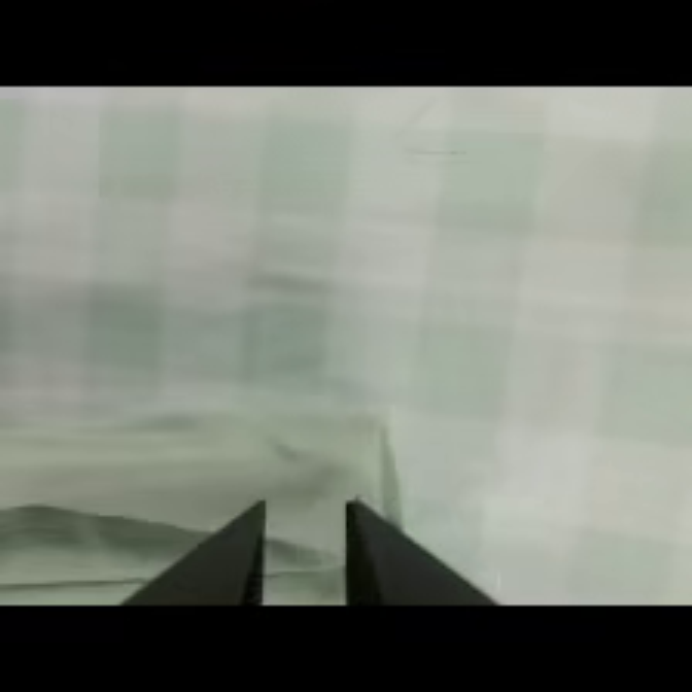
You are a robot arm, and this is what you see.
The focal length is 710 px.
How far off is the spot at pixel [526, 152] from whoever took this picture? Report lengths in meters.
Maybe 0.294 m.
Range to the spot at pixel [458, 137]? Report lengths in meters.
About 0.299 m from the camera.
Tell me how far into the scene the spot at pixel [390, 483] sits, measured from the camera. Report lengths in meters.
Depth: 0.319 m.
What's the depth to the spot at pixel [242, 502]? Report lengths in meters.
Maybe 0.326 m.
